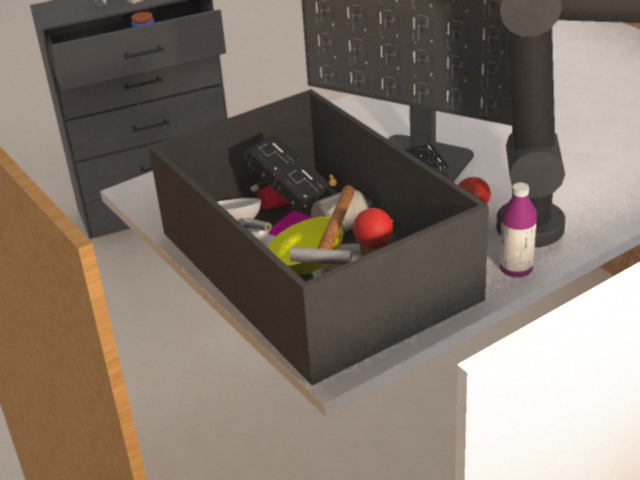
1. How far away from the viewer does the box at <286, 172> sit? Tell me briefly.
The box at <286, 172> sits 7.1ft from the camera.
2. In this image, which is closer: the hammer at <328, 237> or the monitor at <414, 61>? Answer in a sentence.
Between the hammer at <328, 237> and the monitor at <414, 61>, the lens is nearest to the hammer.
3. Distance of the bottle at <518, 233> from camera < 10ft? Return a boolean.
true
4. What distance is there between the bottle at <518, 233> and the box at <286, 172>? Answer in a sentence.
Between the bottle at <518, 233> and the box at <286, 172>, the distance is 1.6ft.
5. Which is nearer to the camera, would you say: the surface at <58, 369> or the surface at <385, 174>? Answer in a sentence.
When the surface at <58, 369> and the surface at <385, 174> are compared by distance to the camera, the closer is the surface at <58, 369>.
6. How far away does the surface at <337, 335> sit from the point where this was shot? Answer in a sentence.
The z-distance from the camera to the surface at <337, 335> is 6.0ft.
